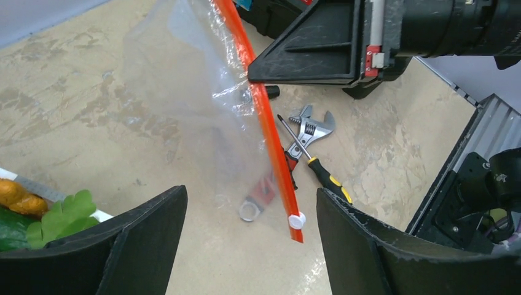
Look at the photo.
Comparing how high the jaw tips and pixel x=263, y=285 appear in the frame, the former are higher.
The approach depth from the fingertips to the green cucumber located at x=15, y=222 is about 4.7 centimetres.
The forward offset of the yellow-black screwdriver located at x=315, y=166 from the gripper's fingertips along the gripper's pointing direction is 19.6 centimetres.
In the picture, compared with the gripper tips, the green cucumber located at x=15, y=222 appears lower.
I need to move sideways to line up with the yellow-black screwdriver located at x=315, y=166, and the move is 9.4 centimetres right.
